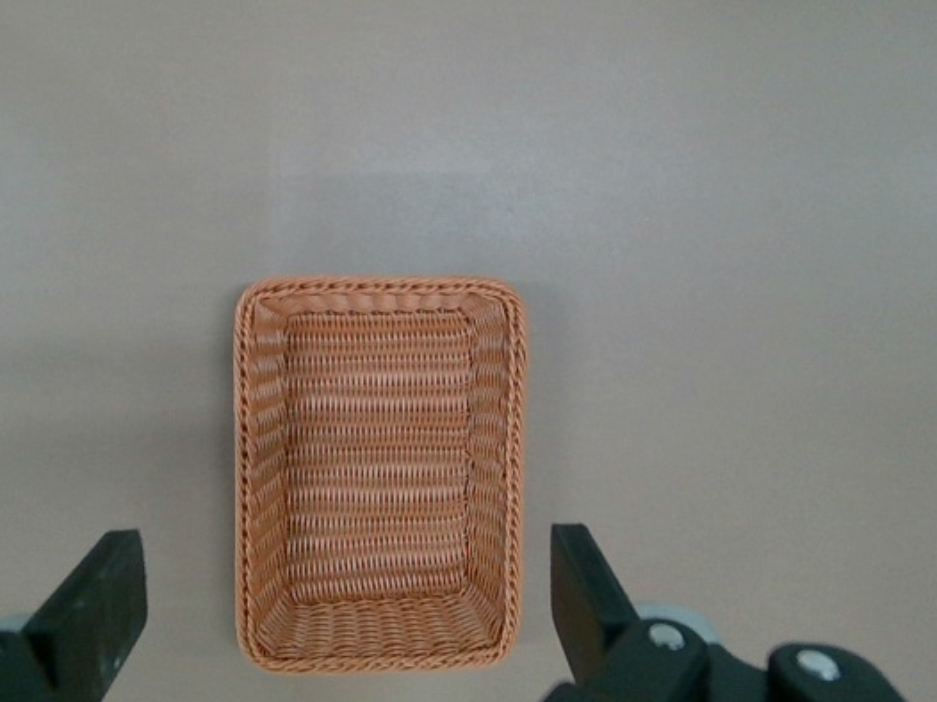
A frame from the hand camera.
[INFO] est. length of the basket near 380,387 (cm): 34
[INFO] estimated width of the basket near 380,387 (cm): 24
